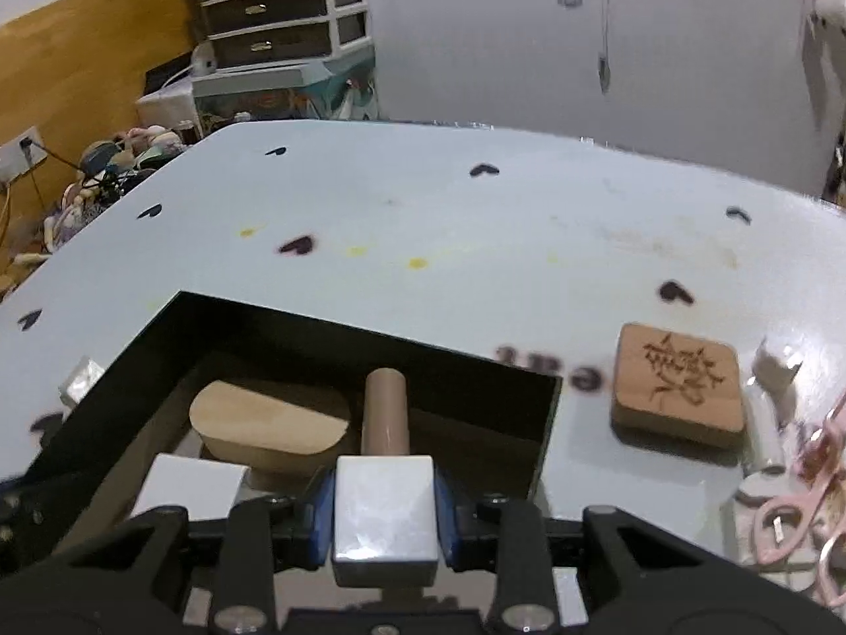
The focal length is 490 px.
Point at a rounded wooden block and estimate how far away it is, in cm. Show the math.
Position in the image: (266, 420)
Endpoints: (265, 475), (277, 382)
Span in the image = √((277 - 265)² + (475 - 382)²) = 94 px
Actual span ≈ 4.8 cm
Depth = focal length · actual span / span in the image = 490 · 4.8 / 94 = 25.0 cm
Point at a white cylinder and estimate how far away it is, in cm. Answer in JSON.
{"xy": [765, 434], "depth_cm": 19.2}
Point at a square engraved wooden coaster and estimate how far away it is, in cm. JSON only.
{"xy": [679, 384], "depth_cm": 22.6}
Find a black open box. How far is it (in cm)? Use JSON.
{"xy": [352, 334], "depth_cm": 21.0}
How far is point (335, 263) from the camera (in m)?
0.364
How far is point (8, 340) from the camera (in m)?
0.349
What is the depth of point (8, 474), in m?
0.247
